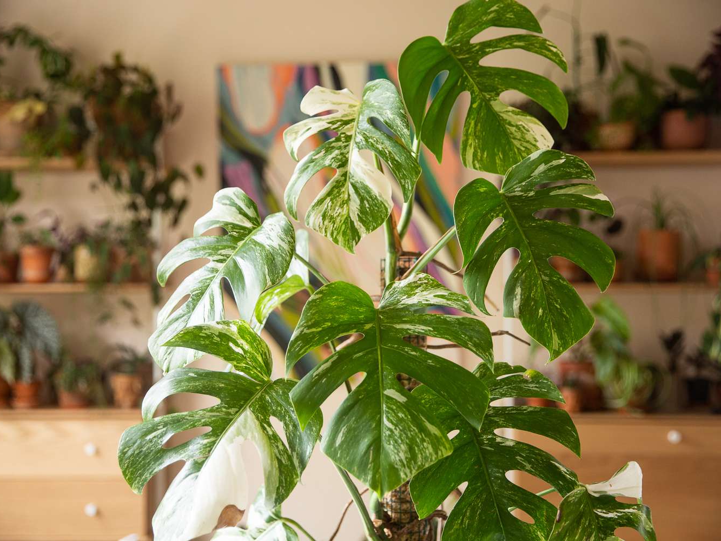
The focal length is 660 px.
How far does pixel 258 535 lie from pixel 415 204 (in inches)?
84.4

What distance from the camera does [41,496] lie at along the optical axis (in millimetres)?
2609

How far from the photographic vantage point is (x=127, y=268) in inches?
105

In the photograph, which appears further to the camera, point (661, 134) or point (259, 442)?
point (661, 134)

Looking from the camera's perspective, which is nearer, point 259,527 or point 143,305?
point 259,527

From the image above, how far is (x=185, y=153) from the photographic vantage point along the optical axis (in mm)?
3006

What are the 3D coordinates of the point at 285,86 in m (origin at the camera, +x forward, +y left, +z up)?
(2.94, 0.33, 0.82)

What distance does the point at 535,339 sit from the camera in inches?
31.6

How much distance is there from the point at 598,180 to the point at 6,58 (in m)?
2.71

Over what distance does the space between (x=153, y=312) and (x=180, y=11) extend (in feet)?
4.48

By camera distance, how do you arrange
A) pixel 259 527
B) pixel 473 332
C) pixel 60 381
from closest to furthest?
pixel 473 332, pixel 259 527, pixel 60 381

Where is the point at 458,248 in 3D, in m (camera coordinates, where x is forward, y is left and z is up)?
(2.85, -0.42, 0.10)

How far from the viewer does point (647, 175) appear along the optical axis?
291cm

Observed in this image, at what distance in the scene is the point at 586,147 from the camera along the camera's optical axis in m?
2.74

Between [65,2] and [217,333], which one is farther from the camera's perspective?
[65,2]

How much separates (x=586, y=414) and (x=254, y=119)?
188 centimetres

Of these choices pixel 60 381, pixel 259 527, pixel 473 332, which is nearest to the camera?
pixel 473 332

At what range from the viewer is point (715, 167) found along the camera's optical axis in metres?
2.90

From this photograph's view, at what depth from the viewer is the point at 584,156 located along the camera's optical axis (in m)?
2.67

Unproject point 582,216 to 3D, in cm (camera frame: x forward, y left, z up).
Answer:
(284, -95, 23)

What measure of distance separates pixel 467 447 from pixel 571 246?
0.96ft

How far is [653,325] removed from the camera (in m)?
2.91

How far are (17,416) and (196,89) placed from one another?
157 centimetres
